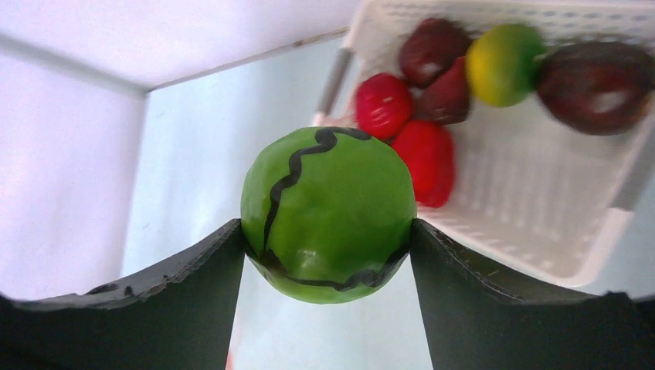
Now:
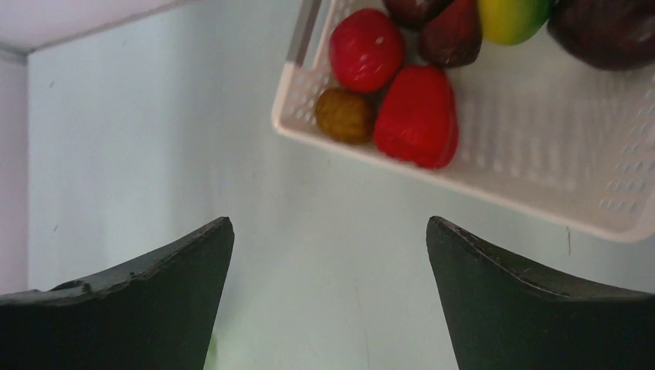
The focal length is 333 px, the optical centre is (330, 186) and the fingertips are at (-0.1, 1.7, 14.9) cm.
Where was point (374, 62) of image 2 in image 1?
[384, 116]
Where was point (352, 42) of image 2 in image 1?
[366, 99]
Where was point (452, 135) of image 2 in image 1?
[442, 179]
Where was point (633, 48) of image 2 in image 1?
[593, 117]
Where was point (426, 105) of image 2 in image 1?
[421, 153]
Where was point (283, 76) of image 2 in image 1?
[314, 123]
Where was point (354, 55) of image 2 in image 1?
[368, 110]
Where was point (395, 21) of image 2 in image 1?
[407, 84]
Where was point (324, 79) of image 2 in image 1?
[352, 124]
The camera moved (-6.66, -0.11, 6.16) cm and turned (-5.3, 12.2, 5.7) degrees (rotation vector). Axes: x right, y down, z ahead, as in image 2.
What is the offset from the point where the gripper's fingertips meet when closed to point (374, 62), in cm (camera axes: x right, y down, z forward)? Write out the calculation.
In image 1: (384, 116)
Lens distortion: small
With the camera's turn undone = (384, 116) rotated by (5.3, -12.2, -5.7) degrees = (304, 82)
Parallax in x = 304 - 374 = -70 px
Pixels from centre = 304 - 330 = -26 px
Depth = (focal length * move right - pixels from centre * move ahead) / parallax = (333 * (-6.66) - (-26) * 6.16) / (-70) = (-2217.78 - (-160.16)) / (-70) = -2057.62 / (-70) = 29.4 cm
Right of the camera = (x - centre x) * depth / focal length = (374 - 330) * 29.4 / 333 = 3.9 cm
Down from the camera = (y - centre y) * depth / focal length = (62 - 186) * 29.4 / 333 = -10.9 cm
From the fingertips = (right, down, depth) - fingertips = (3.9, -10.9, 29.4) - (-0.1, 1.7, 14.9) = (4.0, -12.6, 14.5) cm
Between the fingers? no
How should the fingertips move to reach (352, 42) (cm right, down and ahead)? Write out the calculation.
In image 1: (366, 99)
Lens distortion: small
With the camera's turn undone = (366, 99) rotated by (5.3, -12.2, -5.7) degrees = (284, 65)
Parallax in x = 284 - 352 = -68 px
Pixels from centre = 284 - 330 = -46 px
Depth = (focal length * move right - pixels from centre * move ahead) / parallax = (333 * (-6.66) - (-46) * 6.16) / (-68) = (-2217.78 - (-283.36)) / (-68) = -1934.42 / (-68) = 28.4 cm
Right of the camera ≈ 1.9 cm
Down from the camera ≈ -12.5 cm
From the fingertips = (right, down, depth) - fingertips = (1.9, -12.5, 28.4) - (-0.1, 1.7, 14.9) = (2.0, -14.2, 13.5) cm
Between the fingers? no
